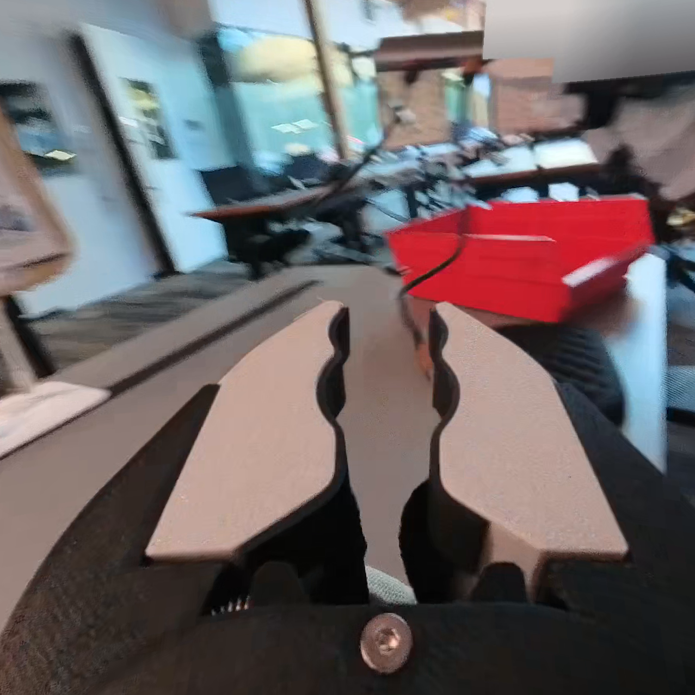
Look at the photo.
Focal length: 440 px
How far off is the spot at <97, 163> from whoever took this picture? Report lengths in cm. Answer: 466.5 cm
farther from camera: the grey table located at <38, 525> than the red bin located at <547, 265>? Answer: no
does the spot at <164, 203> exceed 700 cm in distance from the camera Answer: no
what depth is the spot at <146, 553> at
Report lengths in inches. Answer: 2.6 in
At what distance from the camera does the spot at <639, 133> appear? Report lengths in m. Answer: 0.272 m
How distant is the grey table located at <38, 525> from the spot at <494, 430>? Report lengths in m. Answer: 0.402 m
